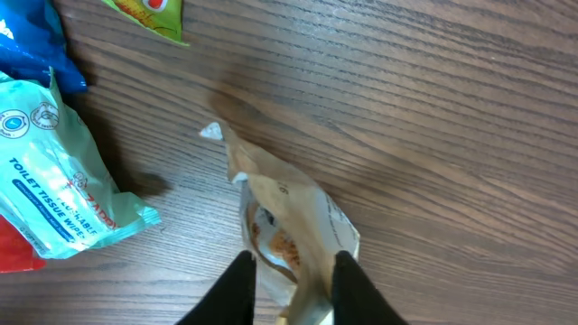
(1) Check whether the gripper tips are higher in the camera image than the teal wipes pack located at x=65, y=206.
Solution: No.
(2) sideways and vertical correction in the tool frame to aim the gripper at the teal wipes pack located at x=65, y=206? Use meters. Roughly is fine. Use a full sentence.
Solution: The in-plane displacement from the gripper axis to the teal wipes pack located at x=65, y=206 amounts to 0.13 meters left and 0.02 meters down.
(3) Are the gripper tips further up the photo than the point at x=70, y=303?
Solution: Yes.
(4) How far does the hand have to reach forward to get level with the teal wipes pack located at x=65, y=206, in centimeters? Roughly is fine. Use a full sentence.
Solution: The along-axis distance from the fingertips to the teal wipes pack located at x=65, y=206 works out to 7 centimeters.
